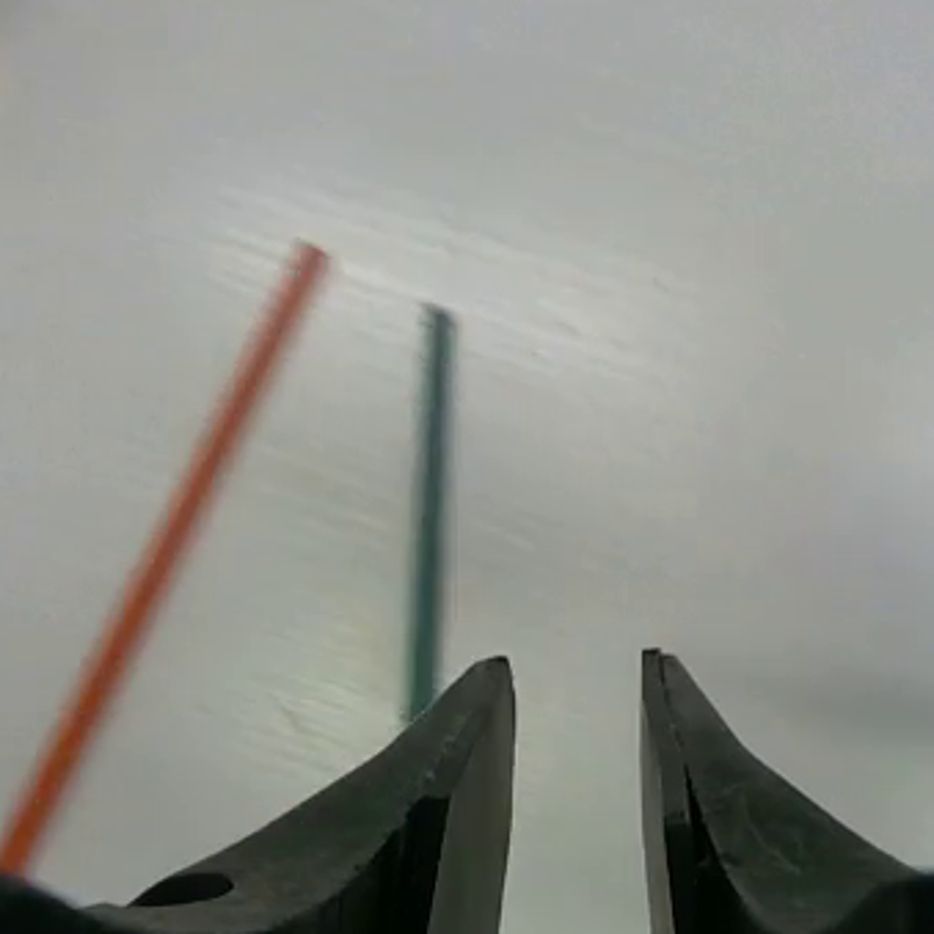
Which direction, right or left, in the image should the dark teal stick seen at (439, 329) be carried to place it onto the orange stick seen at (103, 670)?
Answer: left
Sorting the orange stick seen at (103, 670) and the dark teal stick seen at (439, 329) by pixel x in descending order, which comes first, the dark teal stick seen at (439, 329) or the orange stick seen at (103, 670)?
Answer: the dark teal stick
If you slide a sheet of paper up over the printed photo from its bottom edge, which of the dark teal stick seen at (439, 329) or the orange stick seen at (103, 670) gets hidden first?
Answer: the orange stick
